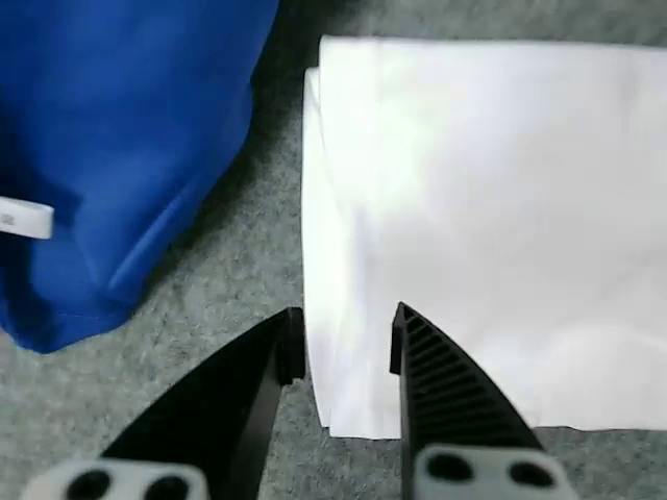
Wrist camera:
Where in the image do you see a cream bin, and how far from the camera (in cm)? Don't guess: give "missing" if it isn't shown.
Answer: missing
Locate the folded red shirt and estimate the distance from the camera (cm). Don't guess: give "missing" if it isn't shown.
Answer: missing
